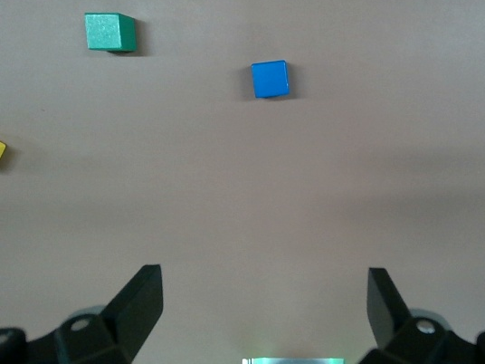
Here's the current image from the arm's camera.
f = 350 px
how far up or down should you move the gripper, in its own frame, to line up on the blue block seen at <270, 74>? No need to be exact. Say it as you would aloud. -> Five inches up
Along the approach direction, how far must the gripper still advance to reach the blue block seen at <270, 74>? No need to be exact. Say it as you would aloud. -> Fourteen inches
